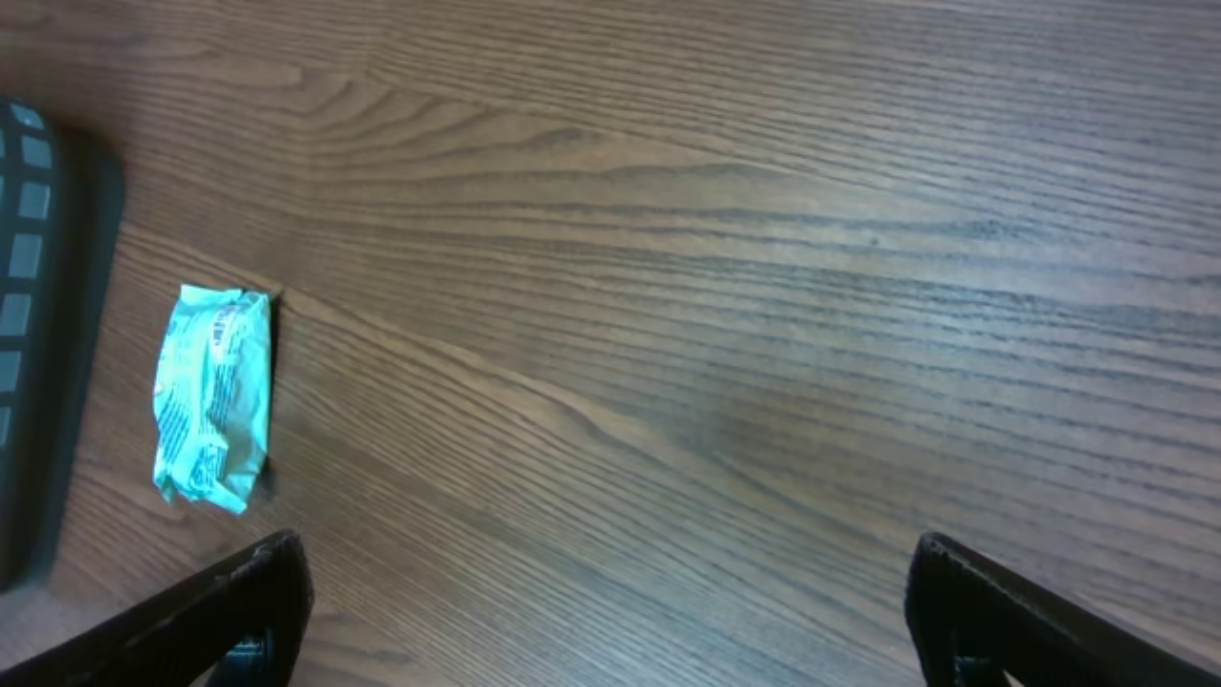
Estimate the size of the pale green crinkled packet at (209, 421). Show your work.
Real size ≈ 12.1 cm
Edge pixels: (204, 498), (218, 291)
Size in the image = √((218 − 204)² + (498 − 291)²) = 207 px
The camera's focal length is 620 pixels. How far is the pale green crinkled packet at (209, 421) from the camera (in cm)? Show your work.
Depth = focal length × real size / size in the image = 620 × 12.1 / 207 = 36.2 cm
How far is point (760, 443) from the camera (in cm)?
25.7
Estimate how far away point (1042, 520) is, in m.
0.220
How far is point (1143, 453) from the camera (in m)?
0.209
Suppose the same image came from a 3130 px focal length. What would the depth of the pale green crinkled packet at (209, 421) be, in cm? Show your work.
Depth = focal length × real size / size in the image = 3130 × 12.1 / 207 = 183.0 cm
